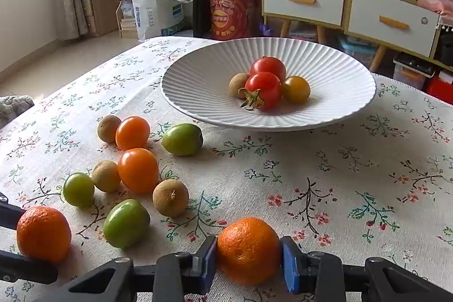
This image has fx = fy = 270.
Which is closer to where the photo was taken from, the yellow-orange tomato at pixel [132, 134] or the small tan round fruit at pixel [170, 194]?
small tan round fruit

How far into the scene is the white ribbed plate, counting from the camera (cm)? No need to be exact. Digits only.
26

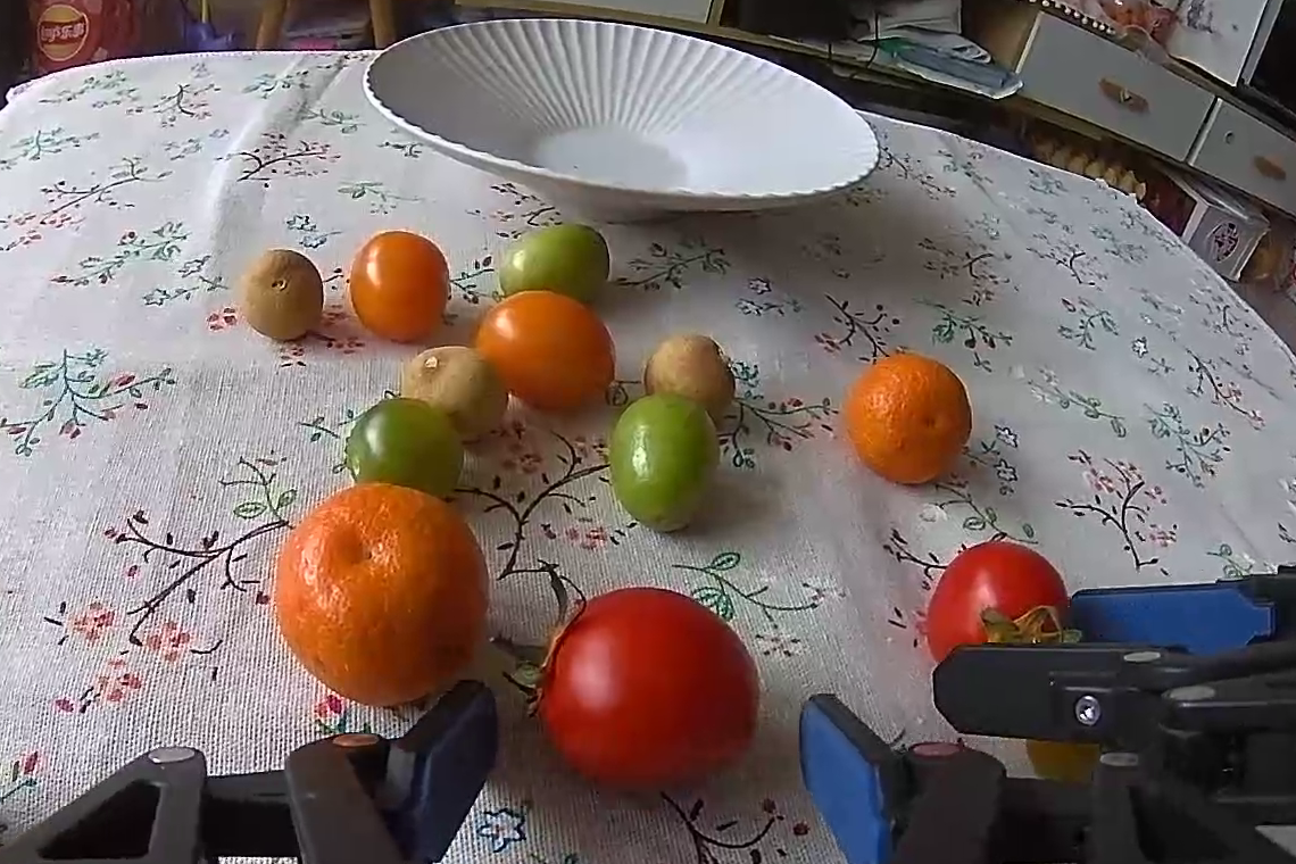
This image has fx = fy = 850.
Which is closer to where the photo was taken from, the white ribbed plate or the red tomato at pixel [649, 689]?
red tomato

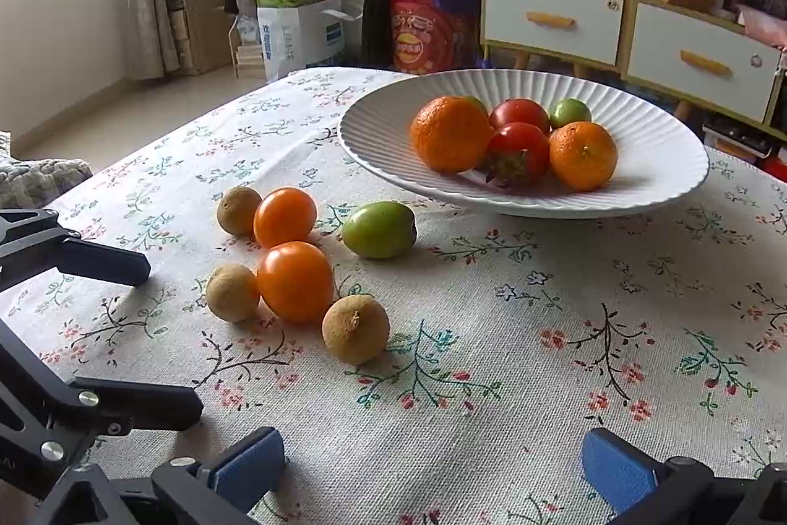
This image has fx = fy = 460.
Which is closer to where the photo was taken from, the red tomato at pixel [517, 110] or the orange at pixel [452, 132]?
orange

